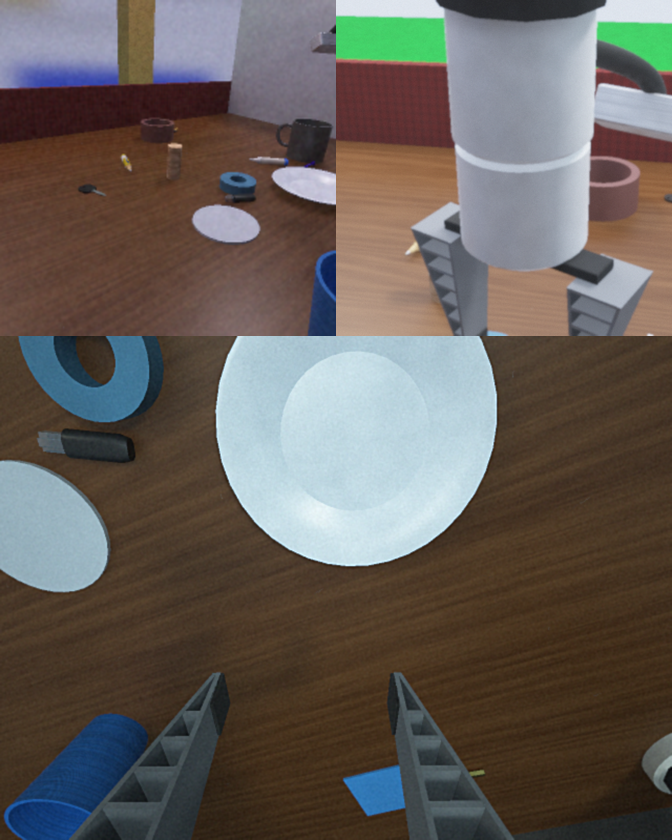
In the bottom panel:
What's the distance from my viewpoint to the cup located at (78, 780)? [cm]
Relative to the camera, the cup located at (78, 780) sits at a depth of 30 centimeters.
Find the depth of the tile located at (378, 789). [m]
The range from the camera to the tile located at (378, 789) is 0.42 meters.
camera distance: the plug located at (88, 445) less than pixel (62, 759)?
Yes
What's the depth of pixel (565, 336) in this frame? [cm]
Pixel (565, 336) appears at a camera distance of 21 centimeters.
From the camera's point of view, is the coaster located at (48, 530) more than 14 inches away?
No
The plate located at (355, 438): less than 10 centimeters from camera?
No
